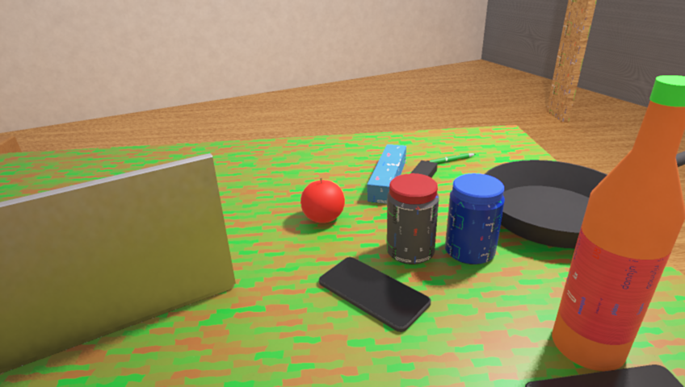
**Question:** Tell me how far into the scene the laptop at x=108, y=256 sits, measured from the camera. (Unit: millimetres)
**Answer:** approximately 478 millimeters

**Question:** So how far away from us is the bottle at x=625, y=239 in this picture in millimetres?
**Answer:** approximately 385 millimeters

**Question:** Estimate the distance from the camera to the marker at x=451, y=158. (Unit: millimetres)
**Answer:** approximately 912 millimeters

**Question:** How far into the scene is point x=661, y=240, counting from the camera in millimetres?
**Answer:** approximately 377 millimeters

